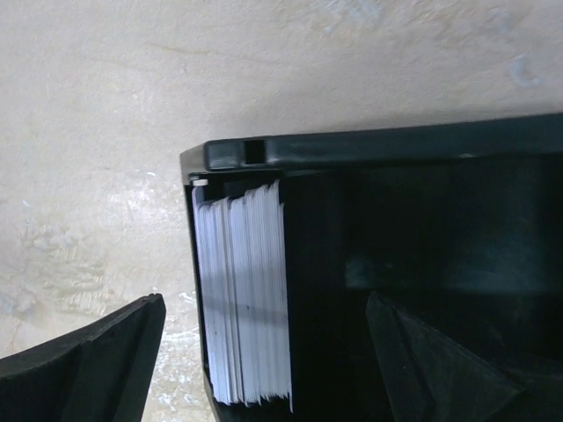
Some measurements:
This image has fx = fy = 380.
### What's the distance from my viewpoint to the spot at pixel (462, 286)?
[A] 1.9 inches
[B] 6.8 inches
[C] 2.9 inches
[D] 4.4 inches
B

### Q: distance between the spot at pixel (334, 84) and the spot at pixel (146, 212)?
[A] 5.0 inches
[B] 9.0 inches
A

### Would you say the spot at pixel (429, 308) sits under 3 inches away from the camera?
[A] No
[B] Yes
A

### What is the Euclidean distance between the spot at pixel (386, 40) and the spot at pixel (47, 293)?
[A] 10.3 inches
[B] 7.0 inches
A

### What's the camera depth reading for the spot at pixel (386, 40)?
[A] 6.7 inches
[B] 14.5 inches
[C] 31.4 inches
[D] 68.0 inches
A

